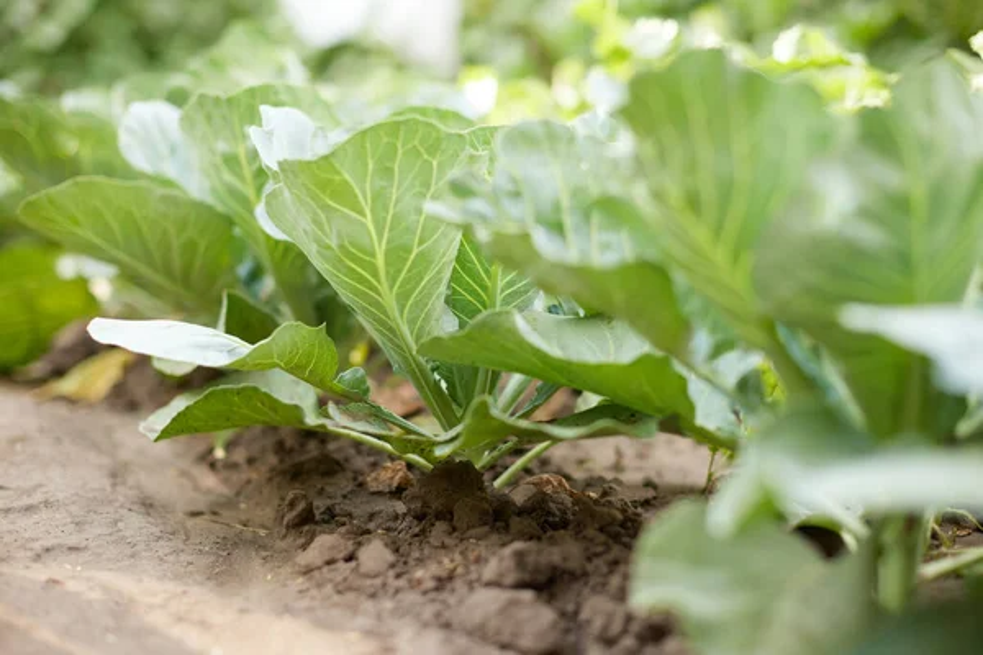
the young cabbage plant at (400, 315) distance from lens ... 36.5 inches
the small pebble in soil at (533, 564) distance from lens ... 31.5 inches
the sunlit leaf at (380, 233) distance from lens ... 34.8 inches
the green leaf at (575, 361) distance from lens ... 31.4 inches
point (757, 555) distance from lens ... 27.0 inches
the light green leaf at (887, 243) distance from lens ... 27.3 inches
